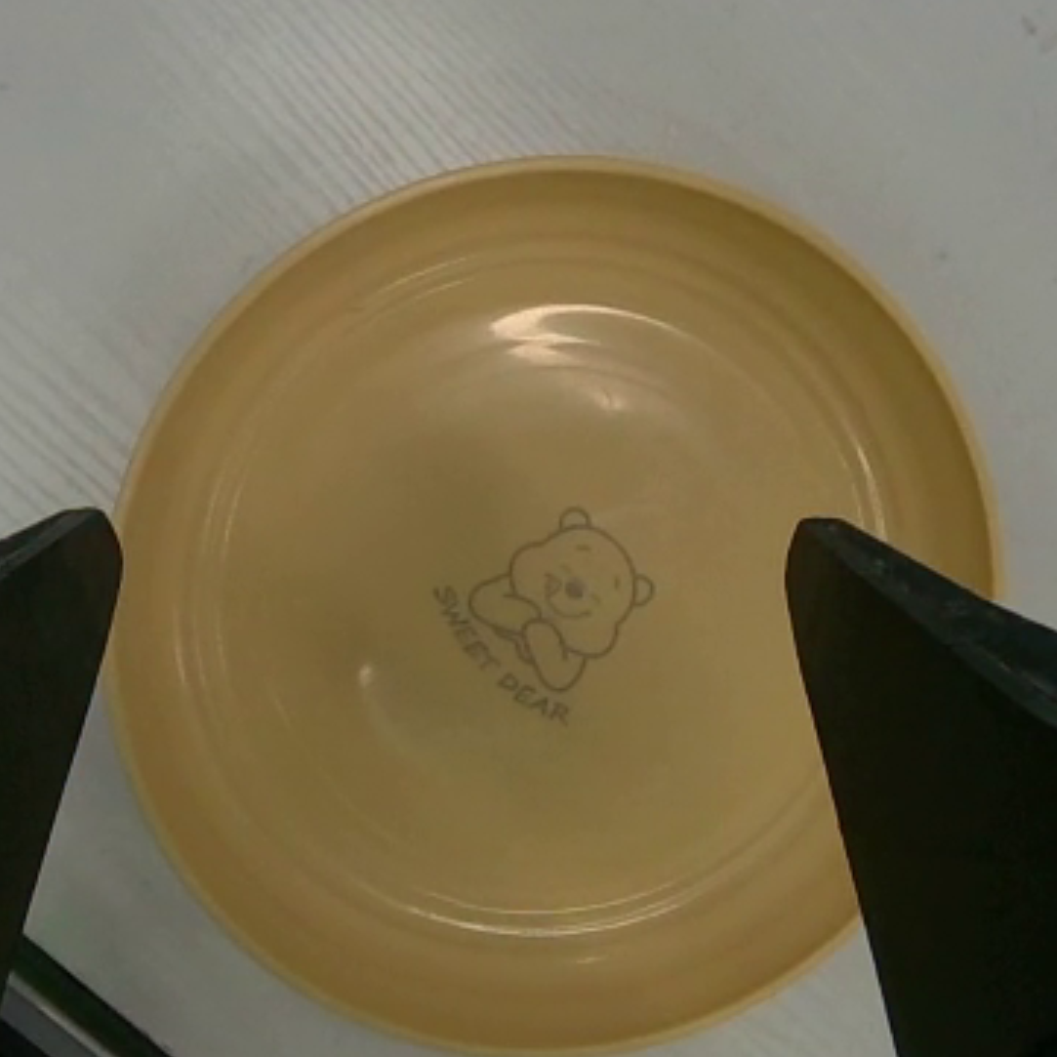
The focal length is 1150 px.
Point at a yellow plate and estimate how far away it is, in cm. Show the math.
Position in the image: (464, 727)
Edge pixels: (354, 1014), (707, 184)
Size in the image = sqrt((707 - 354)^2 + (1014 - 184)^2) = 902 px
Actual size: about 19.5 cm
Depth = focal length * actual size / size in the image = 1150 * 19.5 / 902 = 24.9 cm
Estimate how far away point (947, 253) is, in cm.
27.8
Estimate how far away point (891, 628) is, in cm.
11.4
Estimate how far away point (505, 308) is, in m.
0.259
